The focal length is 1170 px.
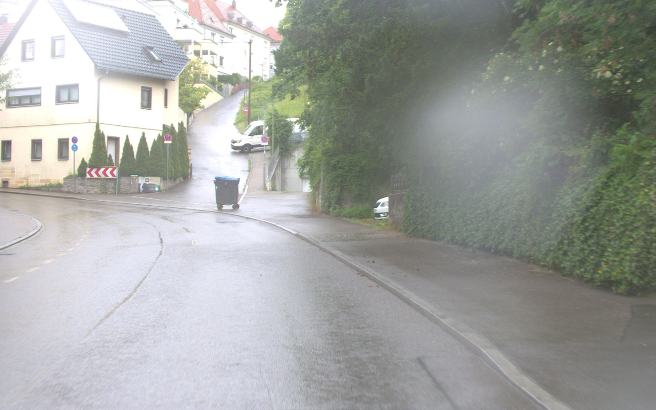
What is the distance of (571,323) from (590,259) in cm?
405

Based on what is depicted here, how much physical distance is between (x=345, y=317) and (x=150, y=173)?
172 feet

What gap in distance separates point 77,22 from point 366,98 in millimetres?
46638

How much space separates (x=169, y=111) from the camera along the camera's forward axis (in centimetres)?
7153

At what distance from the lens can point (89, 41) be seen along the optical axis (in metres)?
67.8

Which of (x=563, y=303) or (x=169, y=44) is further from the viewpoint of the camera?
(x=169, y=44)

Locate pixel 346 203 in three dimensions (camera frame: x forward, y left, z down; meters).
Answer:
(42.69, -0.75, 0.09)

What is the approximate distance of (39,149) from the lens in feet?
230

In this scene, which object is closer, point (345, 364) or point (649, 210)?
point (345, 364)

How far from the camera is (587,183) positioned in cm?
1730

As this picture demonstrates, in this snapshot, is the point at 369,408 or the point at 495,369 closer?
the point at 369,408

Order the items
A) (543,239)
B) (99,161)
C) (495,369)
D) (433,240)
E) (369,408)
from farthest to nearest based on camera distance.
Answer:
1. (99,161)
2. (433,240)
3. (543,239)
4. (495,369)
5. (369,408)

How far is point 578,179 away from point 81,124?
53.8 m

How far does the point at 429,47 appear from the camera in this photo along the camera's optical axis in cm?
2514

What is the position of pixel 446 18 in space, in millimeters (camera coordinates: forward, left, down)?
(27144, -2801, -4205)

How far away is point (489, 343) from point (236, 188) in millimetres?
38802

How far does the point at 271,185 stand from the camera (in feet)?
221

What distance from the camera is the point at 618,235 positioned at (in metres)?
15.0

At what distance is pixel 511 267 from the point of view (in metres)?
19.4

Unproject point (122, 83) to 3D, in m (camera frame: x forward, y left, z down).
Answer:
(68.21, 11.85, -6.76)

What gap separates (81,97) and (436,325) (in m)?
58.2

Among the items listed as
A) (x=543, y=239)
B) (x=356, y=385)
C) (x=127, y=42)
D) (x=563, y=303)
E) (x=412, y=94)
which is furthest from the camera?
(x=127, y=42)

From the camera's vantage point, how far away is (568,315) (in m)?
12.7
